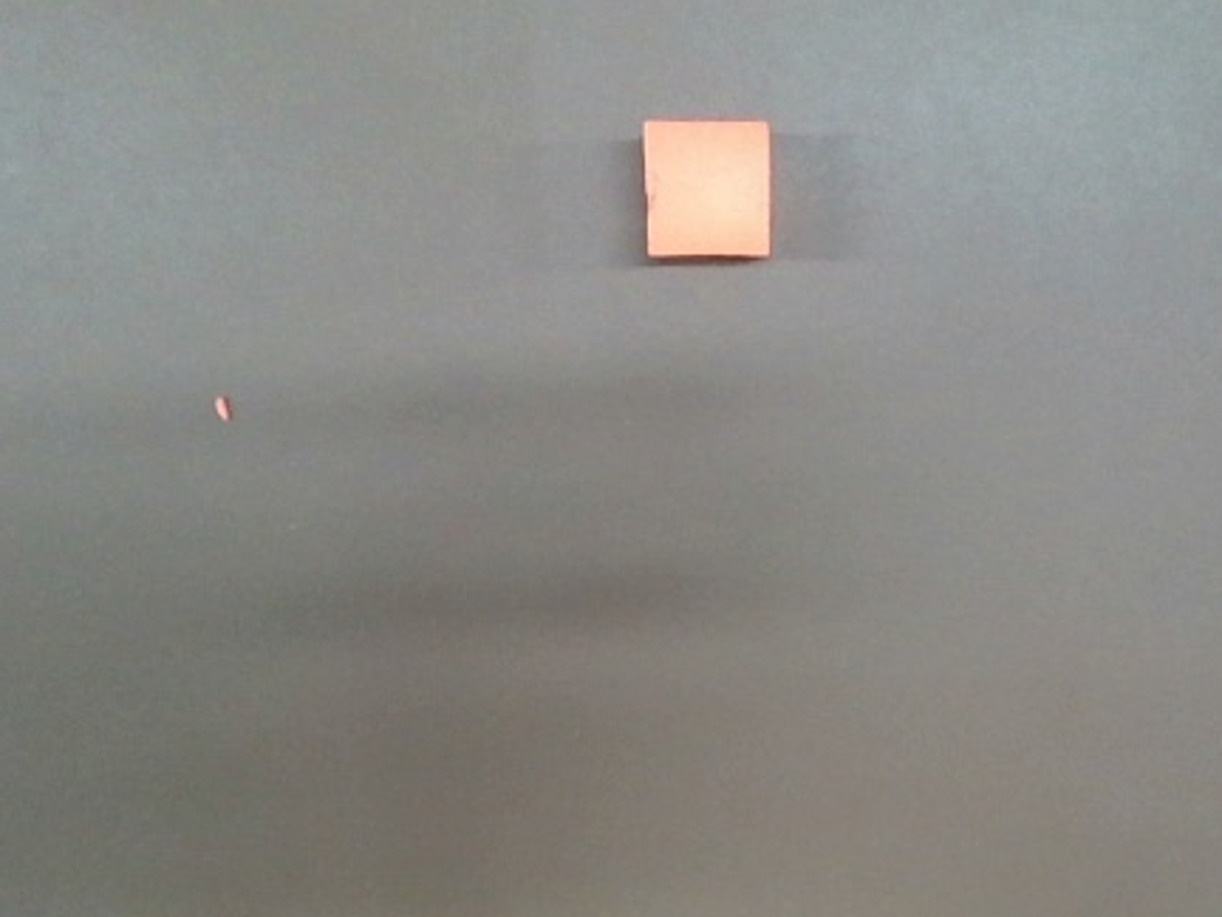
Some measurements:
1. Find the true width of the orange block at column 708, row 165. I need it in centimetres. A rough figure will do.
That'd be about 6 cm.
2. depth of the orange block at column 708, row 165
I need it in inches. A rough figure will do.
I'd estimate 21 in.
